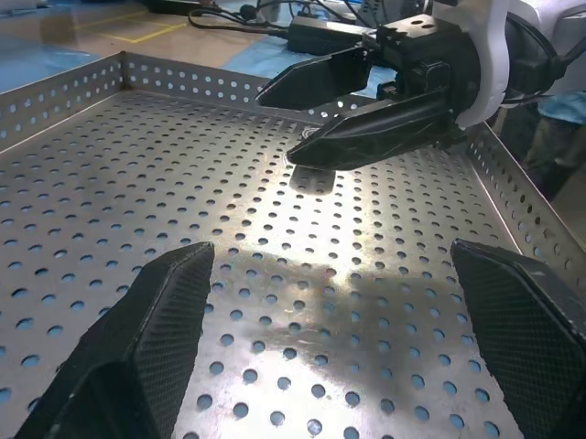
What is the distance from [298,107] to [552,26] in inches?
5.74

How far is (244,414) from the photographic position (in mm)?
140

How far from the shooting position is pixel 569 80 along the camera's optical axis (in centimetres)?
20.4

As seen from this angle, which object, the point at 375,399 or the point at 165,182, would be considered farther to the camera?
the point at 165,182

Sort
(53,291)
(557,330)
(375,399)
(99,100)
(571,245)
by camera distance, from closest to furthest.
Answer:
1. (557,330)
2. (375,399)
3. (53,291)
4. (571,245)
5. (99,100)

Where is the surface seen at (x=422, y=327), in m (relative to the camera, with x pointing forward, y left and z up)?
(0.186, -0.067, -0.056)

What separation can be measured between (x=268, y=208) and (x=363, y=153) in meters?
0.103

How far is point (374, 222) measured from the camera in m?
0.261

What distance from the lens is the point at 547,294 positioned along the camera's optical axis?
6.8 cm

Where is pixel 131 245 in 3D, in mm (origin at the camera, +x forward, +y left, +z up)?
(211, 96, -15)

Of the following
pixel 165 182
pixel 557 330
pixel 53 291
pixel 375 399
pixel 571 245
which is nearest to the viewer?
pixel 557 330

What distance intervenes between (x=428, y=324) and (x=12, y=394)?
7.44 inches

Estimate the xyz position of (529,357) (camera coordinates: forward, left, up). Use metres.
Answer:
(0.069, -0.046, -0.027)

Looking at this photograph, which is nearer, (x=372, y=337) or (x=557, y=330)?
(x=557, y=330)

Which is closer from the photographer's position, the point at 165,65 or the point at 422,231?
the point at 422,231

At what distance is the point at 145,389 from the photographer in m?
0.061

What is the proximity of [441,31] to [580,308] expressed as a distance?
15.2 cm

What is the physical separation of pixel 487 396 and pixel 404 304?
58 mm

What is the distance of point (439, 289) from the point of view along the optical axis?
0.695 feet

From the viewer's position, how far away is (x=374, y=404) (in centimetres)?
14.9

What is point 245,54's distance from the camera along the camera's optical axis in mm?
603

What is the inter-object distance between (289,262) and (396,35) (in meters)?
0.136

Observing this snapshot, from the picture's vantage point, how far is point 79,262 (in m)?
0.195
